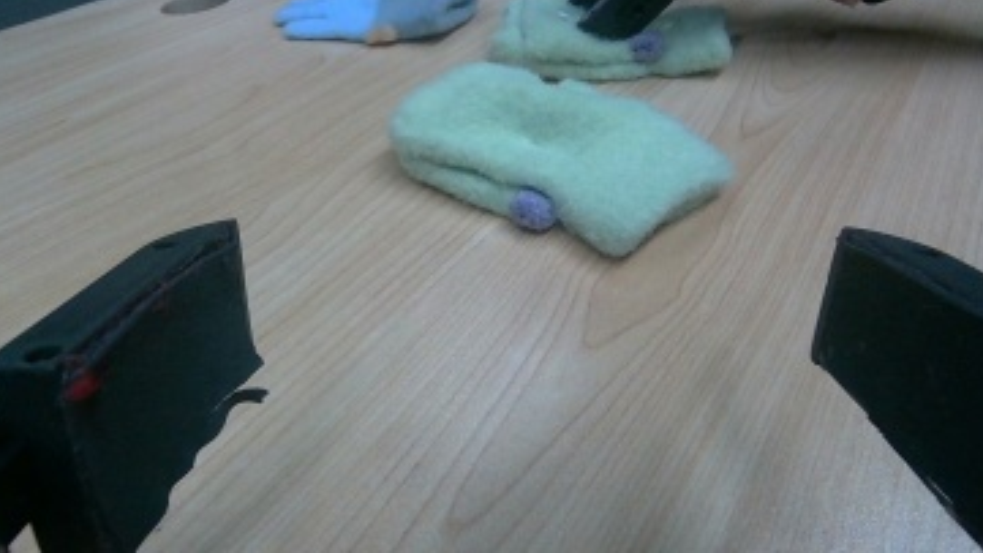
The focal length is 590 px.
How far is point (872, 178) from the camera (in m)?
0.213
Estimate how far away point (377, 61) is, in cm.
32.0
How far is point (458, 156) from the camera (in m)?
0.209
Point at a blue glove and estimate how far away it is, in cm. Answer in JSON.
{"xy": [374, 12], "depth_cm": 35.2}
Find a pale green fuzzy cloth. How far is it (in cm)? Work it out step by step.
Position in the image: (543, 42)
Edges: (499, 28), (730, 54)
Apparent size = √((730 - 499)² + (54 - 28)²) = 232 px
Actual size ≈ 11.0 cm
Distance from the camera = focal length × actual size / apparent size = 590 × 11.0 / 232 = 28.0 cm
